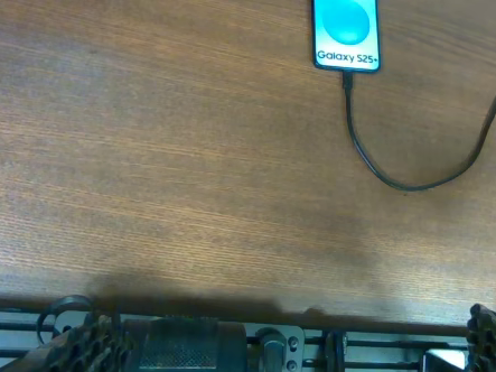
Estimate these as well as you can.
(1) In a straight line, how far is the phone from the fingertips?
Solution: 384 mm.
